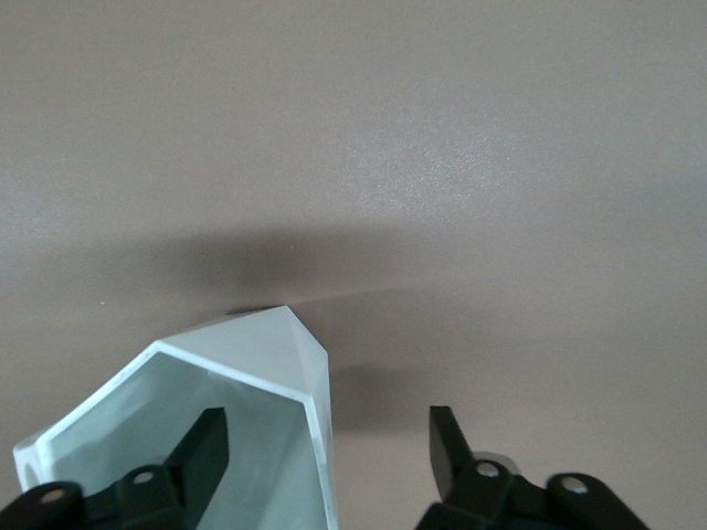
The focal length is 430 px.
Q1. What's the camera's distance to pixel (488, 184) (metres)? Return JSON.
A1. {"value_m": 0.207}

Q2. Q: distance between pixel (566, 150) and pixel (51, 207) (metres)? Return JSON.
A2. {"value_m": 0.253}

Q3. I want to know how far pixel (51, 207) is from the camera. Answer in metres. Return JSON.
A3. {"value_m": 0.209}

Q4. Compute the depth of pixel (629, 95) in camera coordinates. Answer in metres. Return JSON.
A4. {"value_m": 0.200}

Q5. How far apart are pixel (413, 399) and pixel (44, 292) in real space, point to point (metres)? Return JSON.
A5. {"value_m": 0.196}

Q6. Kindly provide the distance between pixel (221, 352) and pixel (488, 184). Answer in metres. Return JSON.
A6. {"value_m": 0.147}

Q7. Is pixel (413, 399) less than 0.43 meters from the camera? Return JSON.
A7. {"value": true}

